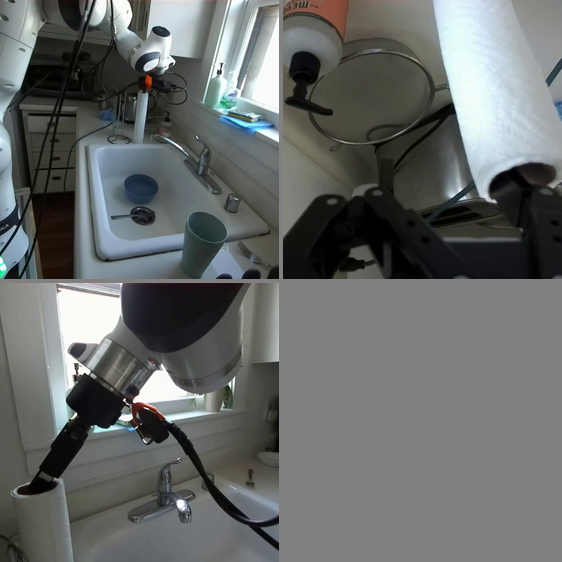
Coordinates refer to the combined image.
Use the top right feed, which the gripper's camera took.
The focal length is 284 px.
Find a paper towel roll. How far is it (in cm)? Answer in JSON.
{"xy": [499, 93], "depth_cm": 14.9}
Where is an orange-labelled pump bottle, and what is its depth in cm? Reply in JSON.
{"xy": [309, 42], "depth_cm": 25.8}
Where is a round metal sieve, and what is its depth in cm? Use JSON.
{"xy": [370, 96], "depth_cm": 47.6}
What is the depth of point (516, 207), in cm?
13.5
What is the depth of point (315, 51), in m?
0.262
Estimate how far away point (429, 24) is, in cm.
37.3
